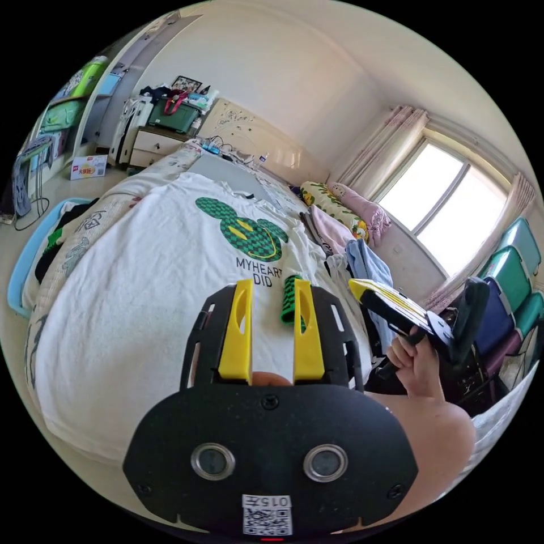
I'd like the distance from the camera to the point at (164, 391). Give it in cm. 9.9 centimeters
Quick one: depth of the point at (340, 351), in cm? 6.7 centimeters
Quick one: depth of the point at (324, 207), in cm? 145.5 centimeters
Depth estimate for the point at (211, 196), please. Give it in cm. 43.0 centimeters
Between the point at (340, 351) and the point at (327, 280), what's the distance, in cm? 41.9 centimeters
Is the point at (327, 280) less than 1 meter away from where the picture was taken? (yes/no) Yes
